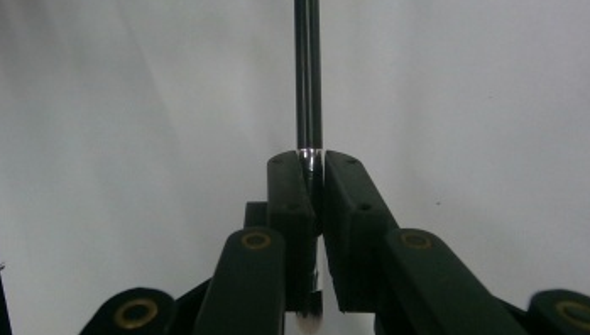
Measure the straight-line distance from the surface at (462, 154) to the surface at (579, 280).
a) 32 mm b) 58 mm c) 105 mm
b
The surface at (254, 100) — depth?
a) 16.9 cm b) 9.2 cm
a
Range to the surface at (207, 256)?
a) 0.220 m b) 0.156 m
b
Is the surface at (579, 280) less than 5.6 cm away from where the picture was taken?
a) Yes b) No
b
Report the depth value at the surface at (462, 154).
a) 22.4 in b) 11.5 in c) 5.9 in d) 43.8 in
c
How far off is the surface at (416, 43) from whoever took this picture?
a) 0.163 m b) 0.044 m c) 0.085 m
a
